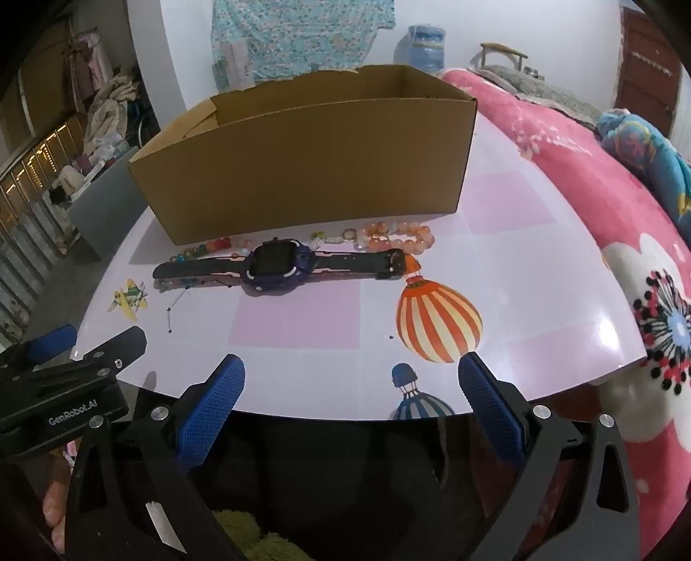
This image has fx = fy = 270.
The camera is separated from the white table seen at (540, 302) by 6.7 inches.
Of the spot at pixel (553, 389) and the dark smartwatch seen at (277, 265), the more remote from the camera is the dark smartwatch seen at (277, 265).
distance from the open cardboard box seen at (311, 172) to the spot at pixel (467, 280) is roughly 5.8 inches
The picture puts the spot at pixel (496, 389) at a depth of 3.0 inches.
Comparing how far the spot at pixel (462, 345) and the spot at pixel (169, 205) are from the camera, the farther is the spot at pixel (169, 205).
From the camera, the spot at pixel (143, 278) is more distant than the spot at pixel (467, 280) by 1.3 inches.
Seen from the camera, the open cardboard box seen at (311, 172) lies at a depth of 7.7 inches.
